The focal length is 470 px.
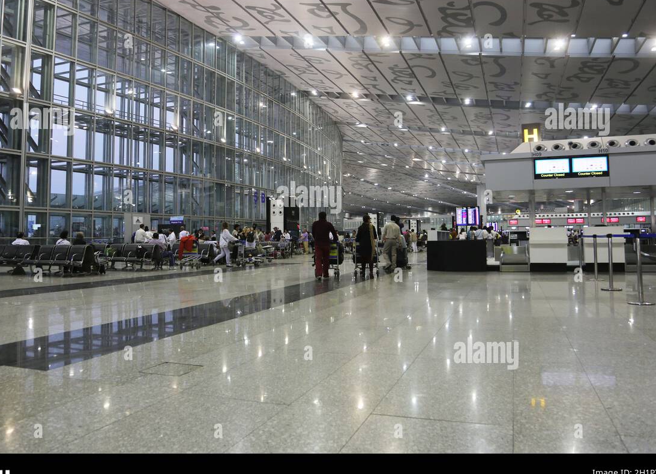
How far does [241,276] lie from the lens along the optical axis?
12882mm

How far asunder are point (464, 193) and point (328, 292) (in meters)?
67.0

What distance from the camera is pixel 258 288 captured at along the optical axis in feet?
31.5

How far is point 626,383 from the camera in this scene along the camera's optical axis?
10.7 feet

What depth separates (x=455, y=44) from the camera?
1909cm

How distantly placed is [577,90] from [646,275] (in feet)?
40.9

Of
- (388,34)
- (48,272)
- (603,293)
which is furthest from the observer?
(388,34)

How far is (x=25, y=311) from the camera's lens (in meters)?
6.43

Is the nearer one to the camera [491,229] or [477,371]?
[477,371]

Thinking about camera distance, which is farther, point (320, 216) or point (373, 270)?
point (373, 270)

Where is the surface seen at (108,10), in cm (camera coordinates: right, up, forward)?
(-934, 966, 1955)

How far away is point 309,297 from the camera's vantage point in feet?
26.7

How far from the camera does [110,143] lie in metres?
19.9

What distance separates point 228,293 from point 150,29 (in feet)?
58.5

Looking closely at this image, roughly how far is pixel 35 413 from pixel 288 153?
31.0 meters

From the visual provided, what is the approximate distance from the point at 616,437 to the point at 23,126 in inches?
781

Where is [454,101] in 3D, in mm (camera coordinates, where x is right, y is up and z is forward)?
(6856, 7392, 25784)

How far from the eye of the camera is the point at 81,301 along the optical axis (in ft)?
24.8

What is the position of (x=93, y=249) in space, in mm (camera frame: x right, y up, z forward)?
(-6563, -342, 12959)

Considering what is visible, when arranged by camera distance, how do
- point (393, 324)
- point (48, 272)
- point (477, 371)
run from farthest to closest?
point (48, 272)
point (393, 324)
point (477, 371)

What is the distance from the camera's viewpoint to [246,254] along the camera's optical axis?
757 inches

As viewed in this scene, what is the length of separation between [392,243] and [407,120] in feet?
62.8
